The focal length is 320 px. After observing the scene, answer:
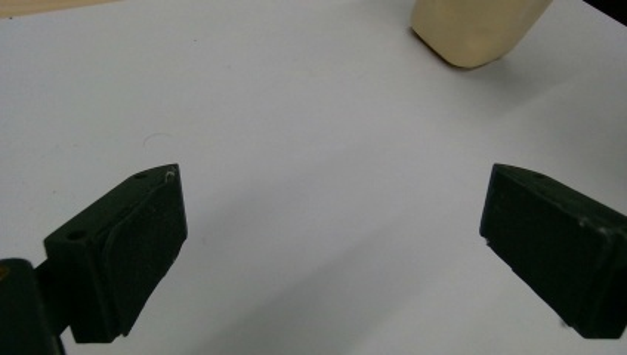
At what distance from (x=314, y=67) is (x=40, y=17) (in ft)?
0.690

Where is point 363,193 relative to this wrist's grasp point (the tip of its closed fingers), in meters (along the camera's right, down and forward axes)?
(0.021, 0.002, 0.088)

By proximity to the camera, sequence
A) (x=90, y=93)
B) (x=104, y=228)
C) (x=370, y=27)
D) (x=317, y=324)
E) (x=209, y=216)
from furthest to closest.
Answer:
1. (x=370, y=27)
2. (x=90, y=93)
3. (x=209, y=216)
4. (x=317, y=324)
5. (x=104, y=228)

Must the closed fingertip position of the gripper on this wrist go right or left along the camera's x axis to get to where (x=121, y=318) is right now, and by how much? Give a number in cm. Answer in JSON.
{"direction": "left", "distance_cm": 4.8}

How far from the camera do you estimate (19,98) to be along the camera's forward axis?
19.9cm

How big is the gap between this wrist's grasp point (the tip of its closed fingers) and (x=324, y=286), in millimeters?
71

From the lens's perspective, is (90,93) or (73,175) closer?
(73,175)

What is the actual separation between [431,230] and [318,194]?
0.235 feet

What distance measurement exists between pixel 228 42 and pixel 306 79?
0.240 ft

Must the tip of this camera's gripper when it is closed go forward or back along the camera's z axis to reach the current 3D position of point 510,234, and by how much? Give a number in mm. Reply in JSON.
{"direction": "back", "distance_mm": 30}

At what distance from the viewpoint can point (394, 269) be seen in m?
0.177

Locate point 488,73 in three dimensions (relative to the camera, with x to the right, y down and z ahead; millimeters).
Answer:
(162, -97, 296)

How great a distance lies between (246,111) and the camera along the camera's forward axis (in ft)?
0.730

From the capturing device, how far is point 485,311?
0.172 metres

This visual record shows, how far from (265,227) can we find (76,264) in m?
0.123

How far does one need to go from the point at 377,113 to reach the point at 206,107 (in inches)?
4.89

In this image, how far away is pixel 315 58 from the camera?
267 millimetres

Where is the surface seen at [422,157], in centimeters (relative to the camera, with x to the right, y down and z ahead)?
(7.6, -1.4, 22.6)

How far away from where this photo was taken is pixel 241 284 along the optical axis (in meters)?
0.159

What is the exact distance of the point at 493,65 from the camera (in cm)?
30.4

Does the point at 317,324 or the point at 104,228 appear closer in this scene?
the point at 104,228

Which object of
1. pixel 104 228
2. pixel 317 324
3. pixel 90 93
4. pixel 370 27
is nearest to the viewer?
pixel 104 228

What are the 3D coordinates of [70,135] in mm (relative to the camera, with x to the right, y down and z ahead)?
(-146, -25, 190)

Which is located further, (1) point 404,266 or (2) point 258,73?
(2) point 258,73

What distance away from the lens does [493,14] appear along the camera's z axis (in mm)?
240

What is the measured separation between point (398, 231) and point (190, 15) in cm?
24.5

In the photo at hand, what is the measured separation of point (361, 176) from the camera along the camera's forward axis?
208 mm
